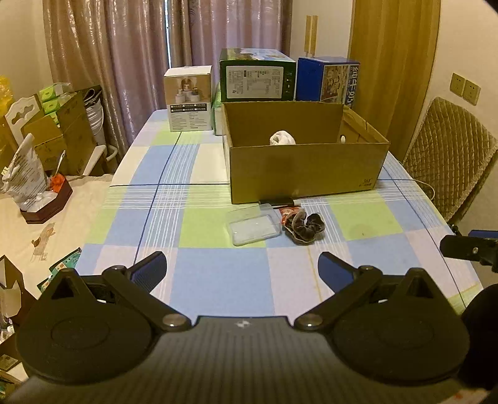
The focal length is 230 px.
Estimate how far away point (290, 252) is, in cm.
37.0
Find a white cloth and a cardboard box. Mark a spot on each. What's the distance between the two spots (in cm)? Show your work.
White cloth: pixel (279, 138), depth ≈ 48.2 cm
Cardboard box: pixel (320, 164), depth ≈ 41.3 cm
Gap in the image plane ≈ 9.4 cm
Depth gap = 48.2 − 41.3 = 6.9 cm
Total distance = √(gap in the image plane² + depth gap²) = √(9.4² + 6.9²) = 11.7 cm
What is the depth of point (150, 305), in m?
0.066
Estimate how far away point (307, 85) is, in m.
0.620
